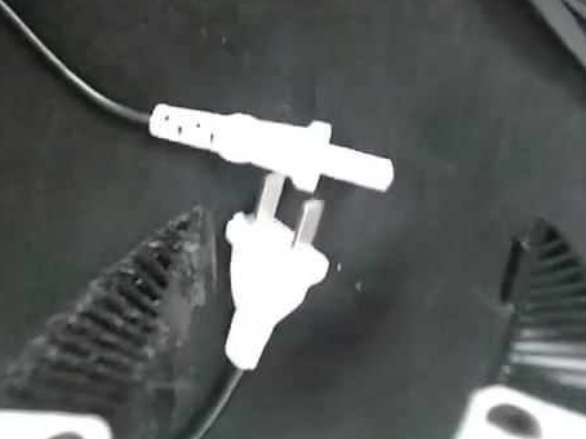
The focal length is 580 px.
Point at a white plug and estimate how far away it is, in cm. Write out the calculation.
Location: (276, 265)
Opposite edges: (233, 248), (301, 301)
Span in the image = √((301 - 233)² + (301 - 248)²) = 86 px
Real span ≈ 2.2 cm
Depth = focal length · real span / span in the image = 580 · 2.2 / 86 = 14.8 cm
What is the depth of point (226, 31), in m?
0.13
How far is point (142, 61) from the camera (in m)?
0.13
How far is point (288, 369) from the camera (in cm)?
16.4
